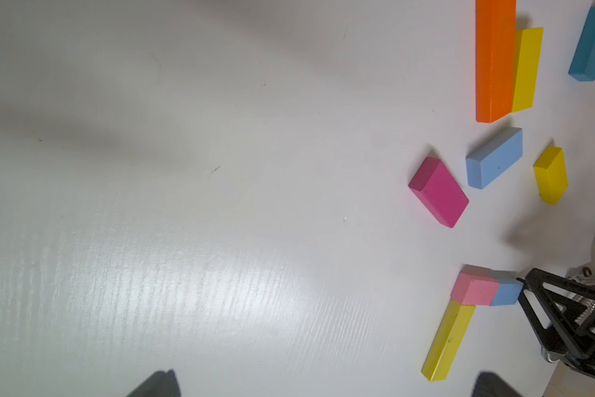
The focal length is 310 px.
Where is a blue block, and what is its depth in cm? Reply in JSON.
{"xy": [489, 162], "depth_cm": 26.9}
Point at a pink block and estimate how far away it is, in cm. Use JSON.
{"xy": [434, 186], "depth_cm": 24.2}
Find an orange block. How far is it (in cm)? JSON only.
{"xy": [495, 4], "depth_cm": 21.9}
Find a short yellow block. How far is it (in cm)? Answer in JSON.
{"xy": [459, 313], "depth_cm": 32.3}
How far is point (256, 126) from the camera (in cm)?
17.2
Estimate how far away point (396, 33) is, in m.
0.200
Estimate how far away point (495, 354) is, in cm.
43.4
